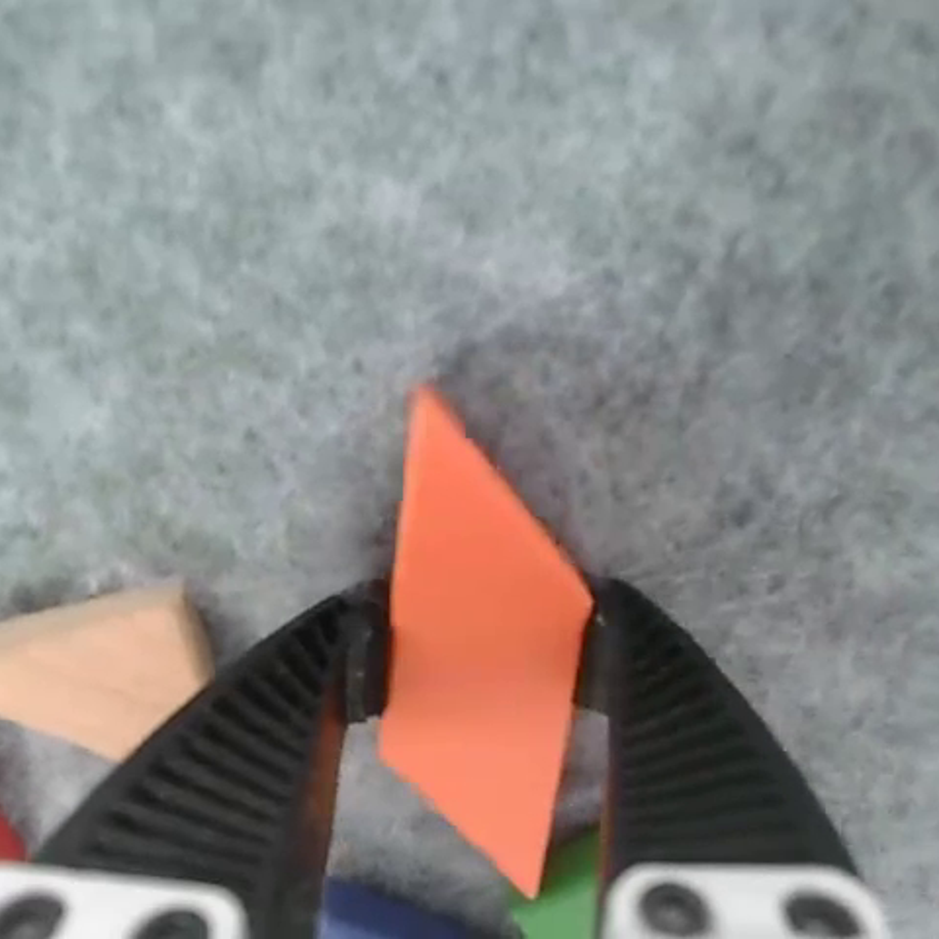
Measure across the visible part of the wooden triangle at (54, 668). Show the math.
Physical size ≈ 1.8 cm
Opposite edges: (41, 612), (74, 745)
Apparent size = √((74 − 41)² + (745 − 612)²) = 137 px
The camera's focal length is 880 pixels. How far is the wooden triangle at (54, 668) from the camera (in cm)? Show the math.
Distance from the camera = focal length × physical size / apparent size = 880 × 1.8 / 137 = 11.6 cm
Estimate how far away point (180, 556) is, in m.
0.11
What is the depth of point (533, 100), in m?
0.10
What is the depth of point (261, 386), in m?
0.10
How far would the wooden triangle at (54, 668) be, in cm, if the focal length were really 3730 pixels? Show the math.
Distance from the camera = focal length × physical size / apparent size = 3730 × 1.8 / 137 = 49.0 cm
